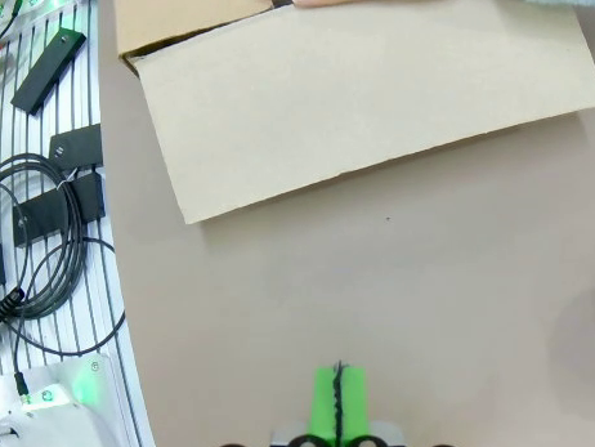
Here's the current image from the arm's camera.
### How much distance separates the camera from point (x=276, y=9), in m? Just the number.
0.307

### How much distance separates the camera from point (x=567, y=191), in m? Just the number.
0.350

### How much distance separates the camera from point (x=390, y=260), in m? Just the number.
0.361

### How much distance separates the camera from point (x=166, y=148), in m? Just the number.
0.318

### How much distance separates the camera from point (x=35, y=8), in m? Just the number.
0.674

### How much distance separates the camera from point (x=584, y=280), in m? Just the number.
0.332

